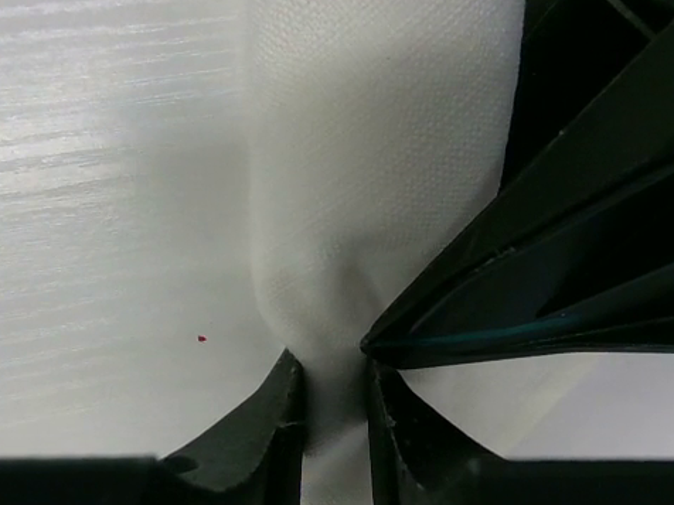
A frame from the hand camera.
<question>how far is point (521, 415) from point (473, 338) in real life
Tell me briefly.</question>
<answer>Somewhere around 8.6 cm.</answer>
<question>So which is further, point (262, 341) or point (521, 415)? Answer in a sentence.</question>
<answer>That would be point (521, 415).</answer>
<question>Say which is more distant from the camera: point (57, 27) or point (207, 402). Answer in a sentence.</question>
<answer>The more distant is point (207, 402).</answer>
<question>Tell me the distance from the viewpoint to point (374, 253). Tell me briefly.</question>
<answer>About 12.0 cm from the camera.</answer>
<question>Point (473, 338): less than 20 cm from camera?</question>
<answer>Yes.</answer>
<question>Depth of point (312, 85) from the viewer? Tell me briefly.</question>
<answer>About 11.0 cm.</answer>
